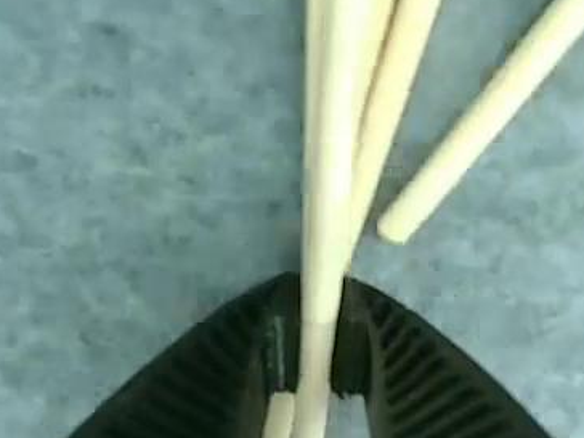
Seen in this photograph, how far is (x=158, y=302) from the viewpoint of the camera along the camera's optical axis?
6.00 inches

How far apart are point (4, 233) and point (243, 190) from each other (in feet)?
0.16

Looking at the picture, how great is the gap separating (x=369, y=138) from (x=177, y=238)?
45 millimetres

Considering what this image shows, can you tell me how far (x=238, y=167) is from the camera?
0.436ft

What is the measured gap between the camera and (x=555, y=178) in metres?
0.13

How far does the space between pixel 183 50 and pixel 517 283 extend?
0.08 metres

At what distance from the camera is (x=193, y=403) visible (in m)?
0.10

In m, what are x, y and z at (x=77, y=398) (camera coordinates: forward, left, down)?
(0.170, 0.047, 0.040)

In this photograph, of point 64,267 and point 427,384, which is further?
point 64,267

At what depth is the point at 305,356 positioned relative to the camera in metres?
0.13

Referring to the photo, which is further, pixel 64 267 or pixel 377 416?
pixel 64 267

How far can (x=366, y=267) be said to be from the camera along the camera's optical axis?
0.14m

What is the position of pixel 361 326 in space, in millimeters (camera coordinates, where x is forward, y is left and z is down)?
(115, -11, 17)

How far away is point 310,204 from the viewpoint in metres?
0.11

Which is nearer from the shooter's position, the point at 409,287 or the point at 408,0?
the point at 408,0

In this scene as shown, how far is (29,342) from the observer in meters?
0.16

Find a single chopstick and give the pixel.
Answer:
[328, 105]

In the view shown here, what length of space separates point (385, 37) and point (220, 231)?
0.05 metres
